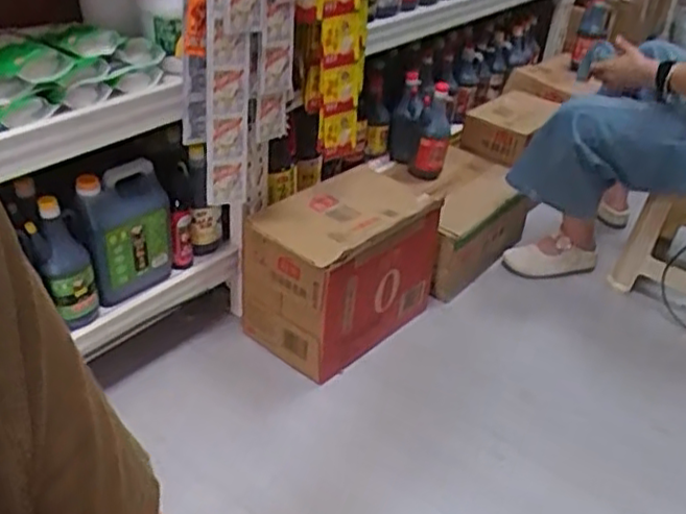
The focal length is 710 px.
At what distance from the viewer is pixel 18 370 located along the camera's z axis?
0.227 m

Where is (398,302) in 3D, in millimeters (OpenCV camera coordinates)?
(109, 91, 1404)

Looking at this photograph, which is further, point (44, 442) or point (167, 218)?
point (167, 218)

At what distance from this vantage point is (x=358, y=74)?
1.166m

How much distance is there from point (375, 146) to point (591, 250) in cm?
52.3

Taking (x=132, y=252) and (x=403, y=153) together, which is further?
(x=403, y=153)

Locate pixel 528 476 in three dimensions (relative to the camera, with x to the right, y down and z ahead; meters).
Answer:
(0.315, 0.374, 1.205)

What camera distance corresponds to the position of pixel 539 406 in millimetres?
1342

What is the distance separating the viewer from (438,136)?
146.8 cm

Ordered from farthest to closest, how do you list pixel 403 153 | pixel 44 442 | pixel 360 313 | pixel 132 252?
pixel 403 153
pixel 360 313
pixel 132 252
pixel 44 442

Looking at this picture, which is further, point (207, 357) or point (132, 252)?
point (207, 357)

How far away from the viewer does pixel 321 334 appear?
125.0 cm

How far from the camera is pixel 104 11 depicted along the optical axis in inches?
41.44

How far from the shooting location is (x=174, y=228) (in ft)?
3.940

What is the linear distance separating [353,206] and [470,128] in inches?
19.62

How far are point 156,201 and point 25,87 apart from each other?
293 mm

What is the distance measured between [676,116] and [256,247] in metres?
0.743

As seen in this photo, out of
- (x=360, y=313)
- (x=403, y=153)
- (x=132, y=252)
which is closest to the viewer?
(x=132, y=252)

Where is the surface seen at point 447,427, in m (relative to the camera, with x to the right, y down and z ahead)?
(0.188, 0.308, 1.278)

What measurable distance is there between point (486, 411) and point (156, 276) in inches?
25.55

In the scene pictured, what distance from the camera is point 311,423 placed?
121.7 cm

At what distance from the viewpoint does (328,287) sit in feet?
3.894

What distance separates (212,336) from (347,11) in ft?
2.246
